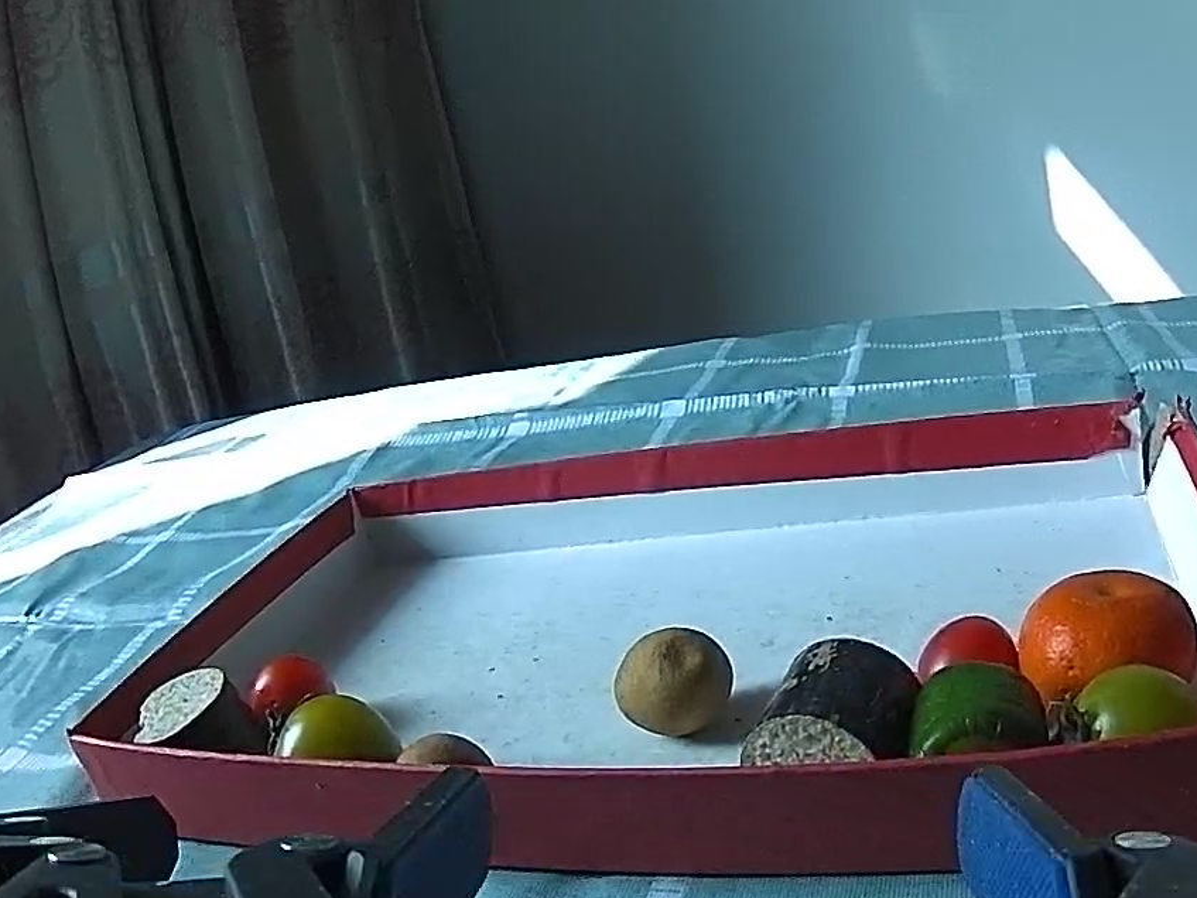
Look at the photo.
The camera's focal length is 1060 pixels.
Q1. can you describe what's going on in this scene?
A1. a shallow red box with a white inside sits on a green and white checked tablecloth, holding an assortment of fruit and vegetable pieces. there's a curtain and a plain wall behind it, with bright sunlight falling across part of the cloth. two gripper fingers with blue pads show at the bottom of the view.

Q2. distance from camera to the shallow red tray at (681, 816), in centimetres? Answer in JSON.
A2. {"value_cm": 21.0}

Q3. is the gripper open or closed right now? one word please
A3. open

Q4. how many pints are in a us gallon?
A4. there are 8 pints in a us gallon.

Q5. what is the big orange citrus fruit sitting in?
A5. it's sitting in the red box with the white inside.

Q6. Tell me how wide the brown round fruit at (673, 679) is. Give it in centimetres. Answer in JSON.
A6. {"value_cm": 3.0}

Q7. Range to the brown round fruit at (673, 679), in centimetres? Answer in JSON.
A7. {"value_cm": 26.1}

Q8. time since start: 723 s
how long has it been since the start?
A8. 723 seconds

